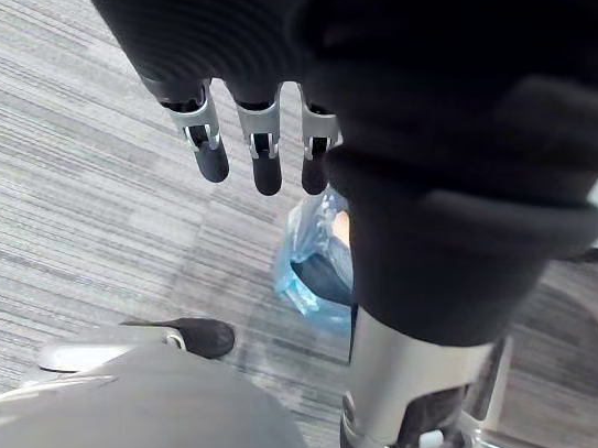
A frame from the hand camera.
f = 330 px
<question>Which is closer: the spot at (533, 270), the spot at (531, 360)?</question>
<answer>The spot at (533, 270)</answer>
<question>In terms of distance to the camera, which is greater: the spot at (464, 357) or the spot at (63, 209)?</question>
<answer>The spot at (63, 209)</answer>
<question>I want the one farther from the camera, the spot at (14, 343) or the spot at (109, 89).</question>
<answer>The spot at (109, 89)</answer>
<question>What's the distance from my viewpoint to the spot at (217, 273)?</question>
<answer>593 mm</answer>
